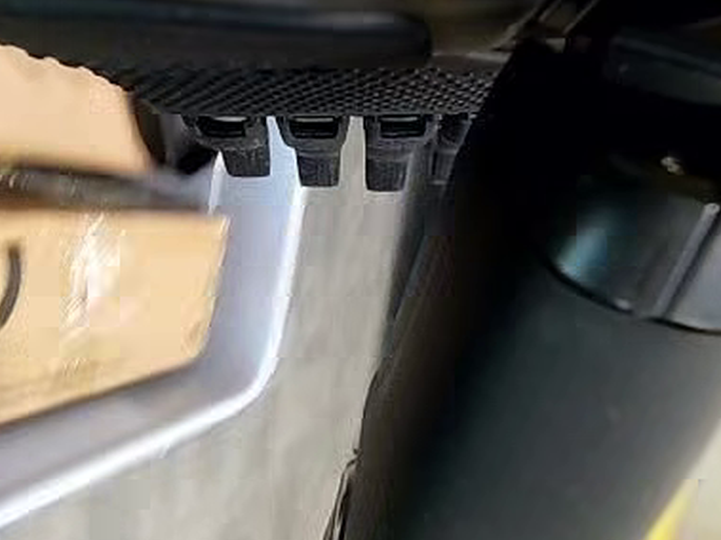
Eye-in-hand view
Taking the spot at pixel (503,14) as the closer one, how much farther is the spot at pixel (191,170)?
A) 41.1 cm
B) 59.6 cm
C) 28.3 cm
D) 86.5 cm

A

Check whether the distance from the camera to the spot at pixel (35,118) is below 87 cm.
A) No
B) Yes

B

Tell me the depth offset from the spot at pixel (421,358) to the spot at pixel (158,369).
A) 58.4 cm
B) 40.7 cm

B

Would the spot at pixel (105,48) be more than 9 cm from the camera in this shot?
A) No
B) Yes

A

What distance separates the spot at pixel (191,170) from the spot at pixel (92,115)?
A) 6.4 cm
B) 9.6 cm

B

the depth at the spot at pixel (92,115)?
A) 25.8 cm
B) 38.1 cm
C) 17.5 cm
D) 11.8 cm

B

How long would a straight line from the spot at pixel (35,118) to the spot at pixel (158,369) be?
A) 21.1 cm
B) 40.6 cm

A

